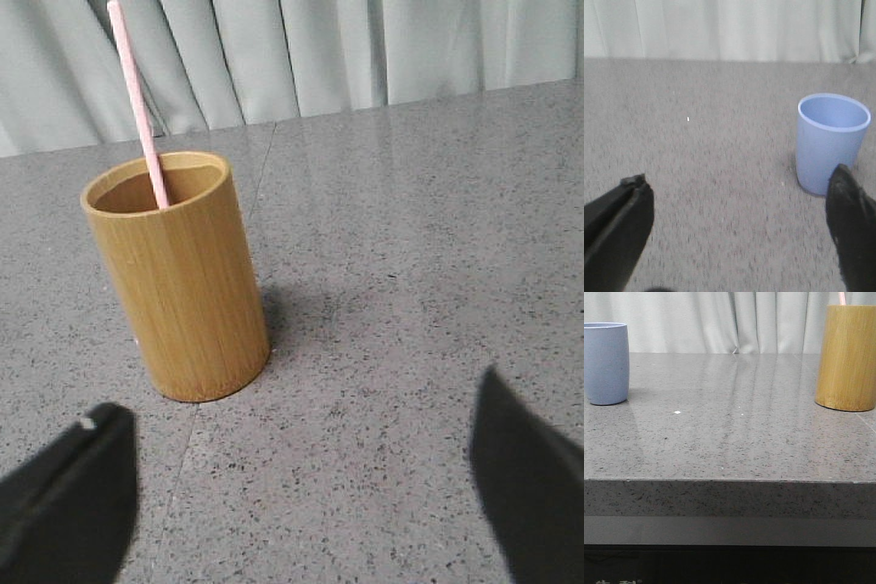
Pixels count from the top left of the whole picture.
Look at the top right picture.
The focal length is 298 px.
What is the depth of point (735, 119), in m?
0.52
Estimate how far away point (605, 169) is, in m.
0.40
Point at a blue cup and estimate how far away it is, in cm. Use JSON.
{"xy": [832, 141], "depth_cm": 30.9}
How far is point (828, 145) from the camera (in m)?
0.31
